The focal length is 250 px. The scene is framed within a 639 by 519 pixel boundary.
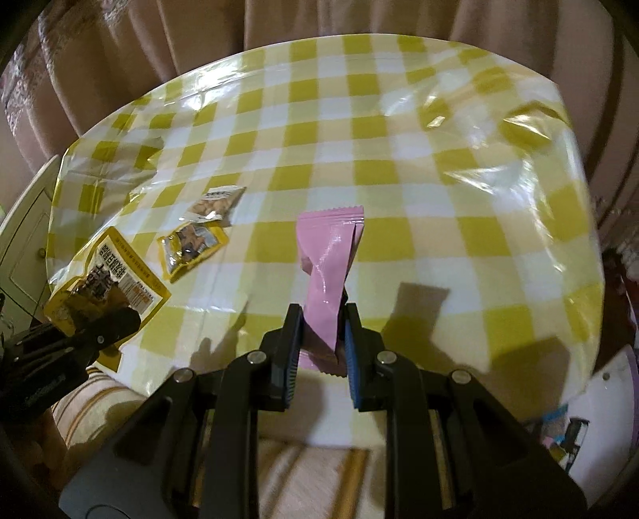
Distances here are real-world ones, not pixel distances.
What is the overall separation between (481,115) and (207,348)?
413 mm

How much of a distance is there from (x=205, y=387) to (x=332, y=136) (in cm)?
37.3

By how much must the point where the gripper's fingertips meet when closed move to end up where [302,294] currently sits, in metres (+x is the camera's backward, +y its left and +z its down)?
(-0.083, 0.019, 0.002)

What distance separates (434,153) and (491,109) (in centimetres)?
10.7

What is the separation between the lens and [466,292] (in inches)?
7.41

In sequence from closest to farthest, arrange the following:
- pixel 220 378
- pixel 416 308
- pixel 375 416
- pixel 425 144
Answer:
pixel 220 378
pixel 375 416
pixel 416 308
pixel 425 144

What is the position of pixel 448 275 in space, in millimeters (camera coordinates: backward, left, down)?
(-201, -113, 24)

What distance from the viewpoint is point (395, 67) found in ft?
1.175

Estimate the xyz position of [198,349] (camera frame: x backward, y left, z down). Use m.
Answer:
(-0.190, 0.113, 0.091)

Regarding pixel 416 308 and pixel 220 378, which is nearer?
pixel 220 378

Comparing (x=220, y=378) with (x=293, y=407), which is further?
(x=293, y=407)

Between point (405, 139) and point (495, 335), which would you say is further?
point (405, 139)

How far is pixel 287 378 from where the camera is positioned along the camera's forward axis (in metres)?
0.073

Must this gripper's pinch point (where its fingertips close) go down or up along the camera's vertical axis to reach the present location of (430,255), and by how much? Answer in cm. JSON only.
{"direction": "up", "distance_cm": 3.1}

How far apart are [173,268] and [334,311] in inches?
8.74

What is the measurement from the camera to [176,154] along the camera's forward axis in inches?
16.27

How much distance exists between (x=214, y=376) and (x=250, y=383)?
0.62 inches

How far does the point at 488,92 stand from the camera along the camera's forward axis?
8.72 inches

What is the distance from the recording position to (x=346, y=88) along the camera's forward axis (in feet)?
1.246

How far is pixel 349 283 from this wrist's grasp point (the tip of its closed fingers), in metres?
0.086

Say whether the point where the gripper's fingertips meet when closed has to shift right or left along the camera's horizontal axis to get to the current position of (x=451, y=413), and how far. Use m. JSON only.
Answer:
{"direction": "right", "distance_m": 0.037}

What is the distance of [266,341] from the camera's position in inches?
3.59

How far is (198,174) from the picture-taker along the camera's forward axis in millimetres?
370

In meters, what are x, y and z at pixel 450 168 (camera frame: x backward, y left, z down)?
(-0.276, -0.164, -0.104)

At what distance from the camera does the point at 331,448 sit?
0.131 metres

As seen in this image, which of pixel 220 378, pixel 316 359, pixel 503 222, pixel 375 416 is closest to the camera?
pixel 220 378
